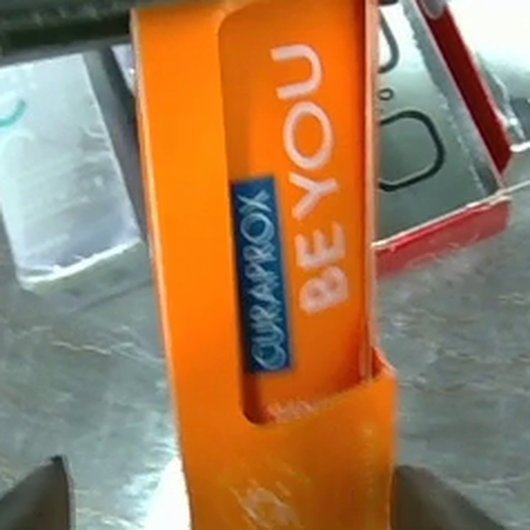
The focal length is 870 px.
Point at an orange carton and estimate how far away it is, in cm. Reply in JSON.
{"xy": [254, 81], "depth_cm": 12.4}
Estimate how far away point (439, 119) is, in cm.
26.9
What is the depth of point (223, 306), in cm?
13.0
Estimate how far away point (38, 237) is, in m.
0.291
